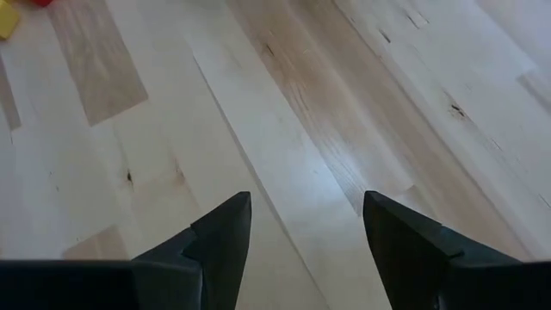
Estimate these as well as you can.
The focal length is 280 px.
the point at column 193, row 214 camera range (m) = 0.180
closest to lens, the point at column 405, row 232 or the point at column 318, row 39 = point at column 405, row 232
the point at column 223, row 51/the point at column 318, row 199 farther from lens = point at column 223, row 51
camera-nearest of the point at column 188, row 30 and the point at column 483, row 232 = point at column 483, row 232
